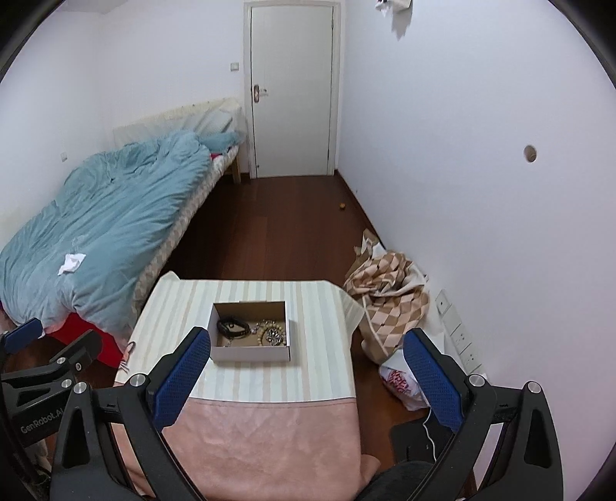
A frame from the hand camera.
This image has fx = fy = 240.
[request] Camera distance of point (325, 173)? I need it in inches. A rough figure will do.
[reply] 100 inches
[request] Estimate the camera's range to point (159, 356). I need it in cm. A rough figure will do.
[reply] 47 centimeters
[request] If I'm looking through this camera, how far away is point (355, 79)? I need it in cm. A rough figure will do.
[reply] 148 centimeters
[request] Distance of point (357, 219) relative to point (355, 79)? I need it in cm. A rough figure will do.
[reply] 120 centimeters
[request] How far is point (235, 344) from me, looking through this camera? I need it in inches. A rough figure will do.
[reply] 20 inches
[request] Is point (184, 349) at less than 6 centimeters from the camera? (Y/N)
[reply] N
